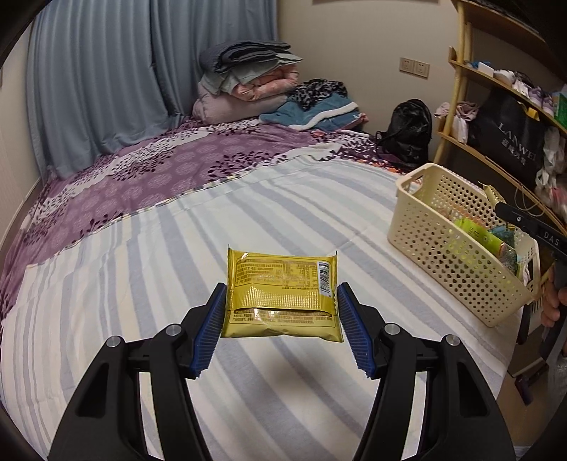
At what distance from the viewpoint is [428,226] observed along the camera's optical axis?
0.249 meters

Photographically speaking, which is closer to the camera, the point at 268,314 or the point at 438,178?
the point at 268,314

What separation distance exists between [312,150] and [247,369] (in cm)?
82.7

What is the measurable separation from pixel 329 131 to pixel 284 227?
908 mm

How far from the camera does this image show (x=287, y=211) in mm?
412

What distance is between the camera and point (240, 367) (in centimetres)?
20.1

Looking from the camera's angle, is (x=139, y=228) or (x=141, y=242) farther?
(x=139, y=228)

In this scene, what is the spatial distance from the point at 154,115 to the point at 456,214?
4.944 feet

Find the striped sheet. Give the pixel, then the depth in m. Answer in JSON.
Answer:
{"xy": [142, 270], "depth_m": 0.309}

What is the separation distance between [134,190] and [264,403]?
764 millimetres

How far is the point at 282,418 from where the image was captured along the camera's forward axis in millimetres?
158

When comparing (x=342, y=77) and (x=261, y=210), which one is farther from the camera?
(x=342, y=77)

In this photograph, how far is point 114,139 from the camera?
0.968m

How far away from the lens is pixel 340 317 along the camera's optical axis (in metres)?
0.107

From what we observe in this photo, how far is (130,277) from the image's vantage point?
0.971 feet

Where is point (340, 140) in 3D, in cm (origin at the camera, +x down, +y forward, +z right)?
(-44.9, 96.8, 28.9)

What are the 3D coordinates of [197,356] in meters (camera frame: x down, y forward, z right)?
(0.045, 0.066, -0.030)

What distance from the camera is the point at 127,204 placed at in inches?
22.78
